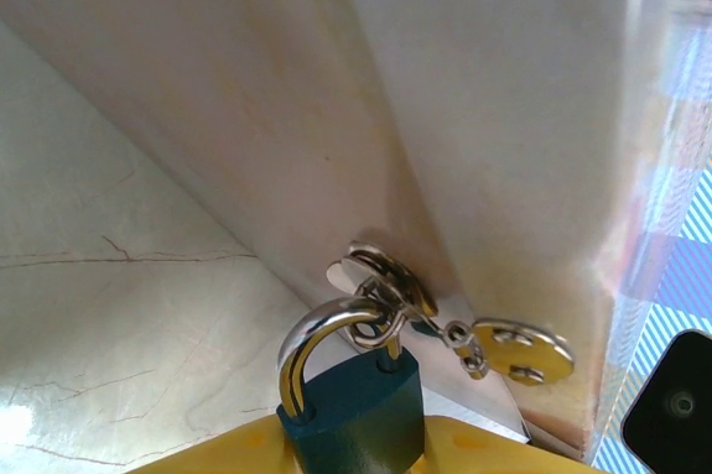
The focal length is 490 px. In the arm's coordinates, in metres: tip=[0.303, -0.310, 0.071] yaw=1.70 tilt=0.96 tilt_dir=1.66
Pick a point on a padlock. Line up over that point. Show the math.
Padlock: pixel (357, 425)
Going straight down, the gripper lands at: (359, 441)
Gap right in the image ≈ -0.007 m
Gap up in the image ≈ 0.014 m
Image right, in the arm's axes = (cos(yaw), sin(yaw)) = (cos(1.70), sin(1.70)) = (-0.129, 0.992)
Image up, in the arm's axes = (-sin(yaw), cos(yaw)) = (-0.992, -0.129)
Move = gap right × image right + gap up × image up = -0.007 × (-0.129, 0.992) + 0.014 × (-0.992, -0.129) = (-0.013, -0.009) m
Goal = tip + move = (0.303, -0.310) + (-0.013, -0.009) = (0.290, -0.319) m
Distance to move = √((-0.013)² + (-0.009)²) = 0.016 m
Lined up before moving (within 0.02 m)? 0.016 < 0.02, so yes
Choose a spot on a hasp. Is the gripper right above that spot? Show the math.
Hasp: pixel (382, 274)
Going straight down, the gripper lands at: (359, 441)
Gap right in the image ≈ -0.001 m
Gap up in the image ≈ 0.038 m
Image right, in the arm's axes = (cos(yaw), sin(yaw)) = (cos(1.70), sin(1.70)) = (-0.129, 0.992)
Image up, in the arm's axes = (-sin(yaw), cos(yaw)) = (-0.992, -0.129)
Move = gap right × image right + gap up × image up = -0.001 × (-0.129, 0.992) + 0.038 × (-0.992, -0.129) = (-0.038, -0.006) m
Goal = tip + move = (0.303, -0.310) + (-0.038, -0.006) = (0.265, -0.316) m
Distance to move = √((-0.038)² + (-0.006)²) = 0.038 m
Lined up (within 0.02 m)? 0.038 ≥ 0.02, so no
